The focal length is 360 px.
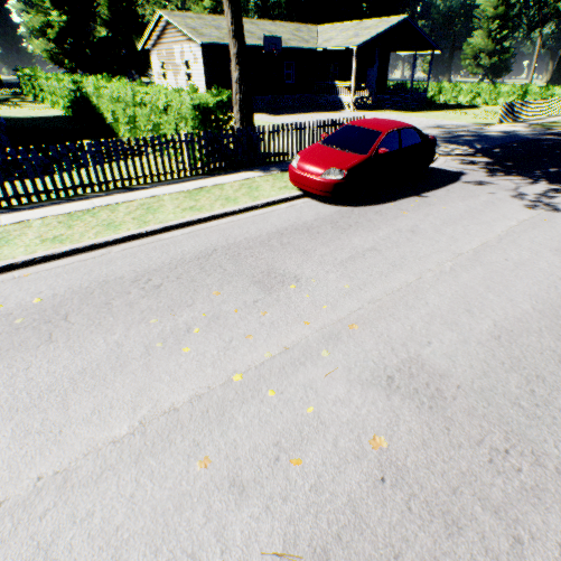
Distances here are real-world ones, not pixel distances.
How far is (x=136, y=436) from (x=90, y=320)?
2.13 meters

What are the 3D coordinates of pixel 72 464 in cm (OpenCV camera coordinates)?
(-171, 152, 321)

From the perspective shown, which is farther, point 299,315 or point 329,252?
point 329,252

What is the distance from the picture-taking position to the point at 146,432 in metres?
3.42

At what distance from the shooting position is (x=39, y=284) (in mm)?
5808

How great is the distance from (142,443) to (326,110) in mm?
30458

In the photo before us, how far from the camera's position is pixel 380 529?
261 centimetres

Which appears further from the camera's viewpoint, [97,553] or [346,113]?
[346,113]

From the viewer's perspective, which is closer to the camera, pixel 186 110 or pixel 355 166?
pixel 355 166

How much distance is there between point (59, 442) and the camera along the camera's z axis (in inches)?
134

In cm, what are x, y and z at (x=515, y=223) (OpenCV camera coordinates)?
(514, -125, 737)

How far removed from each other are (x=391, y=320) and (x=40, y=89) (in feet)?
136

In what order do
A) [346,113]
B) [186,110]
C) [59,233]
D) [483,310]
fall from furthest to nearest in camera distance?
[346,113]
[186,110]
[59,233]
[483,310]

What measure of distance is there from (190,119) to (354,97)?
21.0m

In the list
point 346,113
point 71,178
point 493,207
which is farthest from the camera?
point 346,113

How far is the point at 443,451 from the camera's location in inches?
121

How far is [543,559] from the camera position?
2378mm

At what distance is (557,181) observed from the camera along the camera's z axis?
392 inches

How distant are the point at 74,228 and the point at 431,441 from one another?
7323 mm

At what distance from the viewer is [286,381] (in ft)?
12.7

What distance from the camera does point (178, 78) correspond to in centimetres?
2877

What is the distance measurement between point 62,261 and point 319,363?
4994 mm

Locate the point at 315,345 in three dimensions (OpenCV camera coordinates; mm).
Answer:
(434, 769, 4314)
